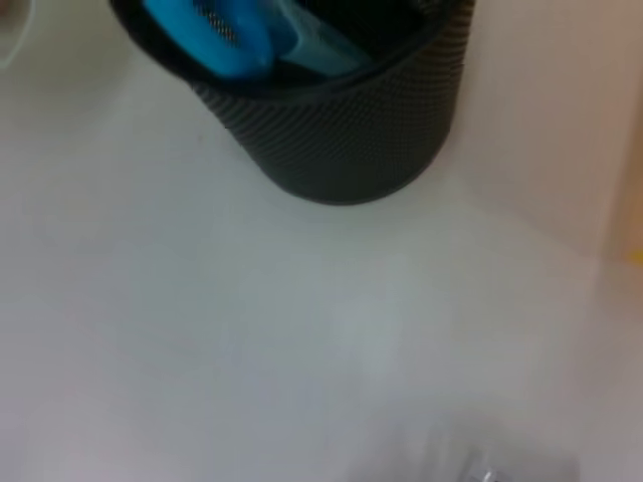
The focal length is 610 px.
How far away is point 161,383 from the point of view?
0.214 meters

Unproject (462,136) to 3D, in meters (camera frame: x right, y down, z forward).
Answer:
(0.047, -0.037, 0.215)

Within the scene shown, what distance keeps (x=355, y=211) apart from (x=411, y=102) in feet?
0.240

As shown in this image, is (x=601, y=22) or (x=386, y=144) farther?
(x=601, y=22)

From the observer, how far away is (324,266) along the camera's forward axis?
213 millimetres

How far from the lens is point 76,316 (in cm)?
22.2

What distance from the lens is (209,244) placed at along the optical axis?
0.220 meters

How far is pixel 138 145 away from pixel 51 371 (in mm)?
88

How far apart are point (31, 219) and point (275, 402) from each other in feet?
0.377

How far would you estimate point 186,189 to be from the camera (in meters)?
0.225

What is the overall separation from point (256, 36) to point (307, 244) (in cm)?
9.6

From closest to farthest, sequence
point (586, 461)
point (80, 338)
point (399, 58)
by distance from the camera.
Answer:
point (399, 58) < point (586, 461) < point (80, 338)

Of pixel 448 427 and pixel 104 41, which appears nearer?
pixel 448 427

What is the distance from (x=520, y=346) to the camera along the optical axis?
0.200 m

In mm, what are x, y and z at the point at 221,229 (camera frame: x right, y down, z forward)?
(-39, -5, 221)

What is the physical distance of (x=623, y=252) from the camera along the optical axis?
0.201 m

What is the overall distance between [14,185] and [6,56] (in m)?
0.053

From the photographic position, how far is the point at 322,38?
0.171 m

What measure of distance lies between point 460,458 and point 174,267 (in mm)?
118

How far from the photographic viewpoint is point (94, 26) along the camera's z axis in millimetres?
240

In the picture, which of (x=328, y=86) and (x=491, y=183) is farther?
(x=491, y=183)

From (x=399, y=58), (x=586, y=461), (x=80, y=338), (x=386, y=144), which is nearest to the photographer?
(x=399, y=58)

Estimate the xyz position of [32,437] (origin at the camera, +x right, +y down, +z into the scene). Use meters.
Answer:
(-0.105, 0.069, 0.218)
